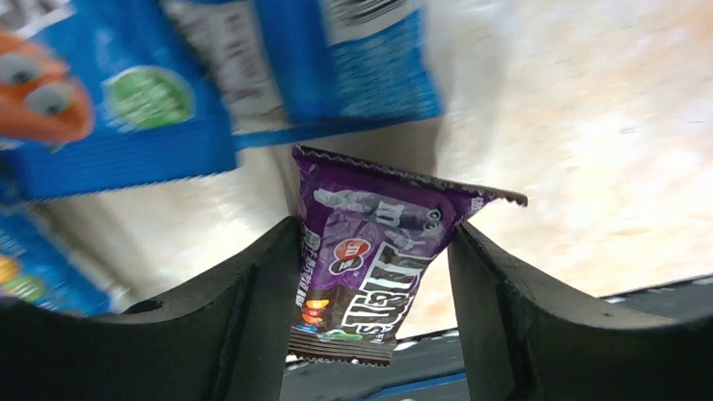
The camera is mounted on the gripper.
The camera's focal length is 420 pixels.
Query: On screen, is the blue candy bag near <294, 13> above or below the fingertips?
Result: above
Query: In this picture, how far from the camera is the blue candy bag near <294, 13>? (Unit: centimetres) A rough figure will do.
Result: 8 cm
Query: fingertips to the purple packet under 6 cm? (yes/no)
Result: yes
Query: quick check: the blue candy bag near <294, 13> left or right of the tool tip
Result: left
